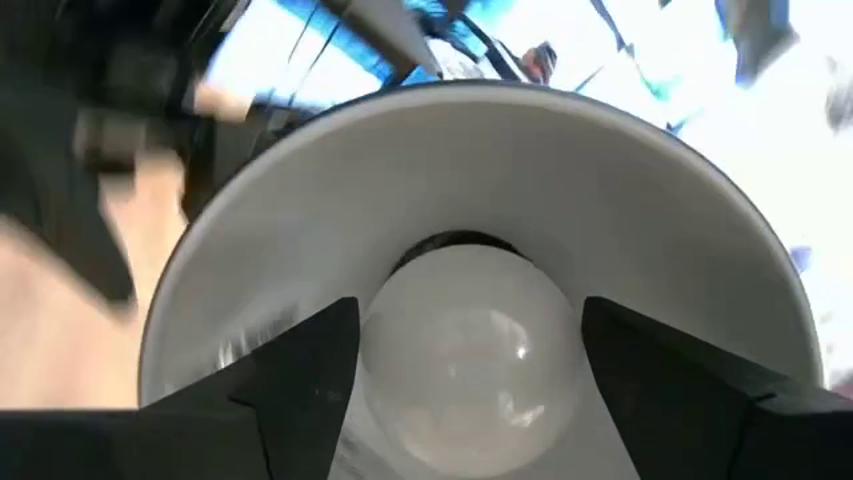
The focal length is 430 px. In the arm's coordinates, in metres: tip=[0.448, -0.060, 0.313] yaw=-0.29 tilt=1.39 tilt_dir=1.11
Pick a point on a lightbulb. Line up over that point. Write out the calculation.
Lightbulb: at (467, 348)
Spot straight below the gripper: (476, 315)
Offset right in the picture ≈ -0.001 m
Offset up in the picture ≈ -0.010 m
Picture right, in the arm's axes = (cos(yaw), sin(yaw)) = (cos(-0.29), sin(-0.29)) = (0.958, -0.286)
Picture up, in the arm's axes = (-sin(yaw), cos(yaw)) = (0.286, 0.958)
Move = offset right · picture right + offset up · picture up = -0.001 · (0.958, -0.286) + (-0.010) · (0.286, 0.958) = (-0.004, -0.009) m
Target = tip + move = (0.448, -0.060) + (-0.004, -0.009) = (0.444, -0.069) m
Length of the move = √((-0.004)² + (-0.009)²) = 0.010 m
Lined up before moving (within 0.02 m)? 0.010 < 0.02, so yes
